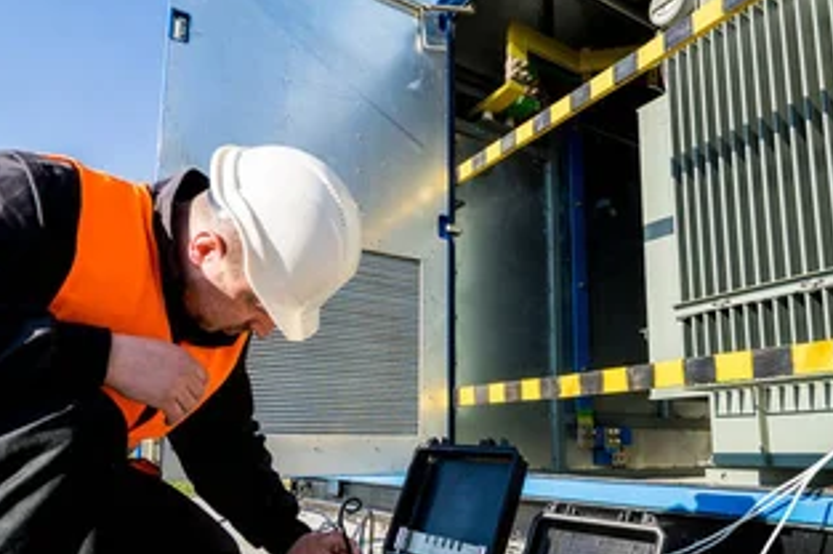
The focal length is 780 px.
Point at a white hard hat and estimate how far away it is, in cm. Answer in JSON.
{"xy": [288, 230], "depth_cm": 114.3}
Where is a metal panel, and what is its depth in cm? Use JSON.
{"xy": [341, 113], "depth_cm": 284.2}
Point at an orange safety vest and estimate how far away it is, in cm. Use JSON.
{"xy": [78, 302], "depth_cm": 107.4}
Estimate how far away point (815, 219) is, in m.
1.76
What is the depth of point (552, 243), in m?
3.74
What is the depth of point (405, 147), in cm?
296.8
